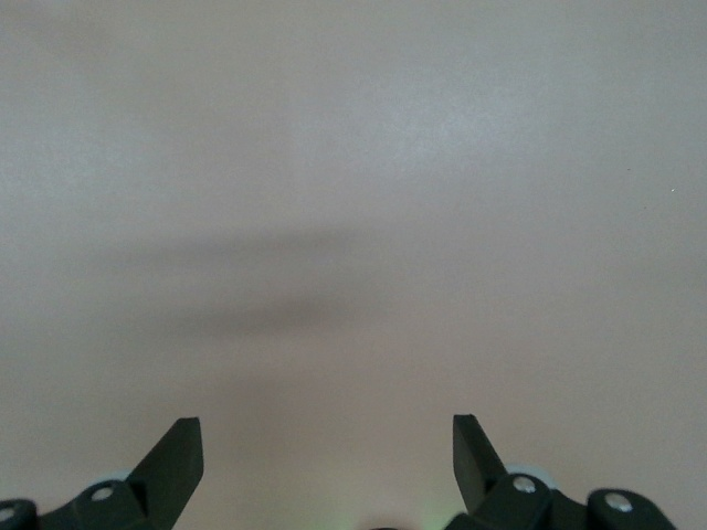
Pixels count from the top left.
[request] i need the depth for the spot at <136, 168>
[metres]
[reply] 0.584
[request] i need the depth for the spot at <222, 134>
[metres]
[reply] 0.570
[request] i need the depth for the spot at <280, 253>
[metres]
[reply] 0.602
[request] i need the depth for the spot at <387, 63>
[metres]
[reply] 0.543
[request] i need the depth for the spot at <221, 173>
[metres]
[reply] 0.581
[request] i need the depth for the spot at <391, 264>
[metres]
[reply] 0.599
